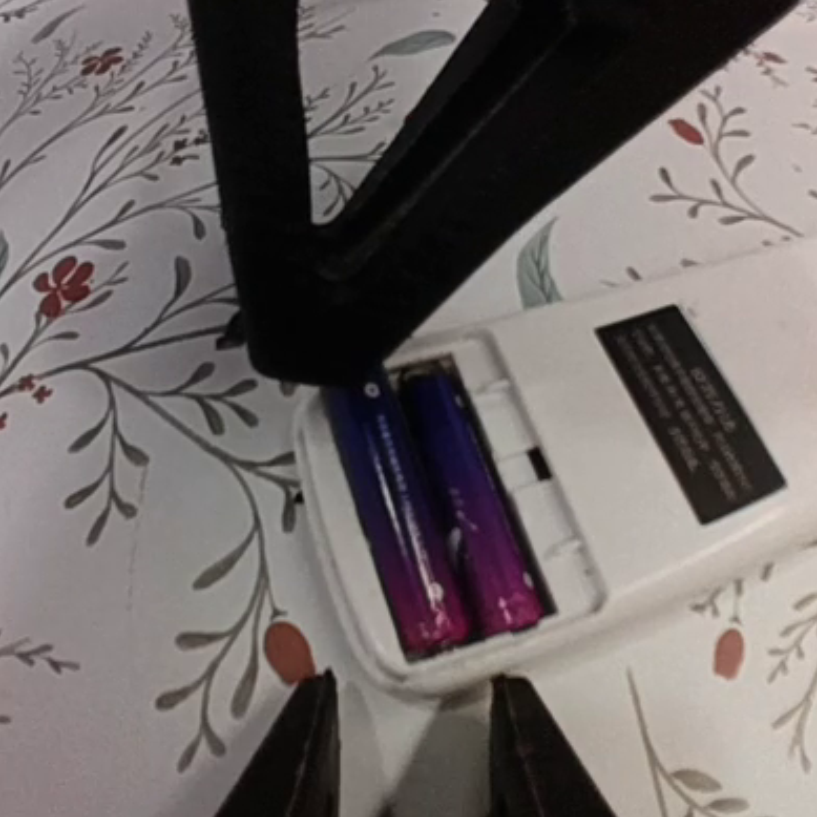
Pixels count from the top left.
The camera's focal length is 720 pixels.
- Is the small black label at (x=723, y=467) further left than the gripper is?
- no
